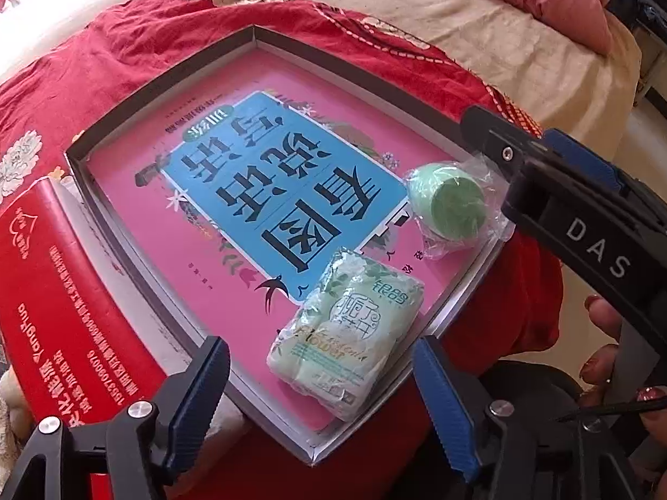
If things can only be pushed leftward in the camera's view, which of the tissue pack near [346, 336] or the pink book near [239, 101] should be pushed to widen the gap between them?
the pink book
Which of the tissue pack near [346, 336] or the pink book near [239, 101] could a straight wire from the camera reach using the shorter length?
the tissue pack
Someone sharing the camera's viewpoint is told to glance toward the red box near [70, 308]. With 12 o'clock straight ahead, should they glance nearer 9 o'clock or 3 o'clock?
9 o'clock
